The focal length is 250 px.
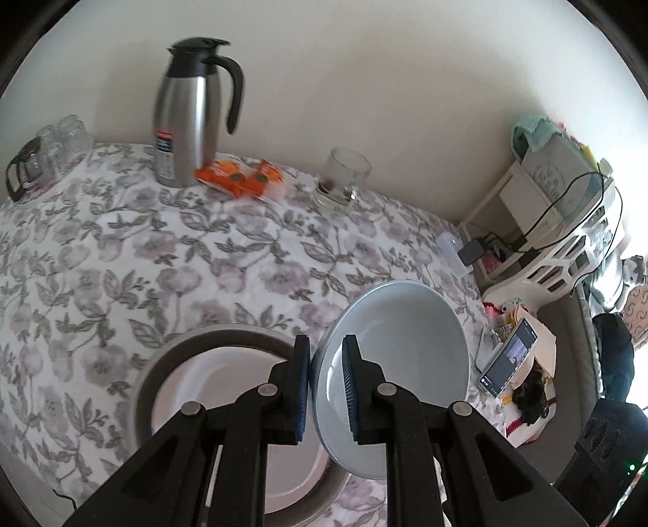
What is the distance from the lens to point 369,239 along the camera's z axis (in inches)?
18.72

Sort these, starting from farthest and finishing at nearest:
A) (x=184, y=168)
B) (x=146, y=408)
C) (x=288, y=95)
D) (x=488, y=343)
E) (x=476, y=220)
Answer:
(x=476, y=220) → (x=488, y=343) → (x=288, y=95) → (x=184, y=168) → (x=146, y=408)

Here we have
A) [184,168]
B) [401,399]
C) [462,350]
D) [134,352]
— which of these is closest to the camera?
[401,399]

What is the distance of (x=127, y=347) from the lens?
0.769 feet

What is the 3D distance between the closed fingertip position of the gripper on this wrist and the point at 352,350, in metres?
0.028

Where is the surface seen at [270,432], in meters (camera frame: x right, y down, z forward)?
(-0.017, 0.049, 0.067)

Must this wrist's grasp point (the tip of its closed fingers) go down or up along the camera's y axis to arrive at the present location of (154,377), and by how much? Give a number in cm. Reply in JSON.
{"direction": "down", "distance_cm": 6.1}

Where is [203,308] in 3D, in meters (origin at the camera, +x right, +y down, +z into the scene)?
(-0.158, 0.039, 0.301)

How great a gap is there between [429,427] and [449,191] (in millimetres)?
693

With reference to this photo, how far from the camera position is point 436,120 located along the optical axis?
438mm

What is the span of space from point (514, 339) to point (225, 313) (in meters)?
0.513

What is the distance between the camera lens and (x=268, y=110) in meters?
0.426

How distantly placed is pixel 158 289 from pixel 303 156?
421 mm

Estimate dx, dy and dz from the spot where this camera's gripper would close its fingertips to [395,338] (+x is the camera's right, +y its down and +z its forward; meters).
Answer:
(0.047, 0.004, 0.023)

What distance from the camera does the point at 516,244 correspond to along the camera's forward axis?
0.721 meters

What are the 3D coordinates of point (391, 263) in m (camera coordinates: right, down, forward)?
(0.130, -0.029, 0.462)

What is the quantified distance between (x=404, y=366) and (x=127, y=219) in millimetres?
446

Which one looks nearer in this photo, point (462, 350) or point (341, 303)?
point (462, 350)

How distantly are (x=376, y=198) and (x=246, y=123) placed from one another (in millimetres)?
351

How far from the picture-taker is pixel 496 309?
1.744 feet

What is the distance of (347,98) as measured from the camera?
41.3cm

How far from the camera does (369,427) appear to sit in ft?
0.222

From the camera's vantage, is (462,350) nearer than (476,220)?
Yes

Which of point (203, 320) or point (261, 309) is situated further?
point (261, 309)

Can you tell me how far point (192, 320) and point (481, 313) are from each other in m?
0.583

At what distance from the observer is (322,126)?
46.7 centimetres

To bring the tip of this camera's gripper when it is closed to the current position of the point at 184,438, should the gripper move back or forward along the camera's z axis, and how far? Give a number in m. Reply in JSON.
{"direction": "back", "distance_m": 0.076}
